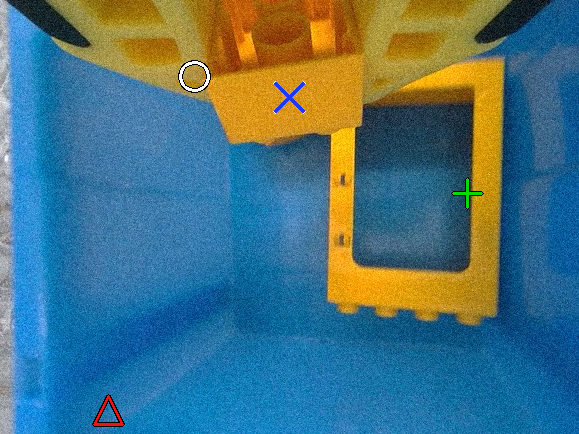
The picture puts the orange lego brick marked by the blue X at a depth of 7.1 cm.
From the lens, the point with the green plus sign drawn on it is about 15.6 cm away.
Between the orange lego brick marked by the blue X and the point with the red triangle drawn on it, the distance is 10.6 cm.
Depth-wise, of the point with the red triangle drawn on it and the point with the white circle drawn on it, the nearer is the point with the white circle drawn on it.
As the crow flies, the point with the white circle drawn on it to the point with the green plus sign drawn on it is 13.0 cm.
